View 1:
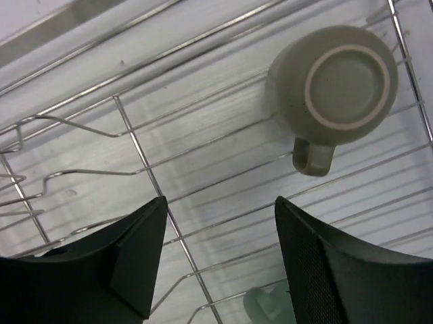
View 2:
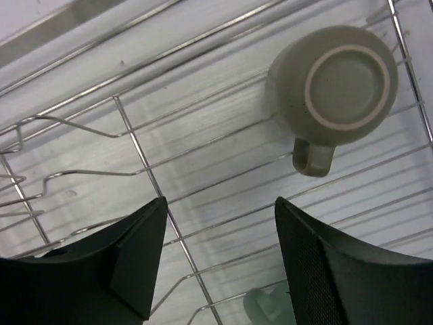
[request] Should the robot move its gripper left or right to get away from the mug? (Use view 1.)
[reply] left
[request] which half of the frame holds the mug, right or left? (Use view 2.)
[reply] right
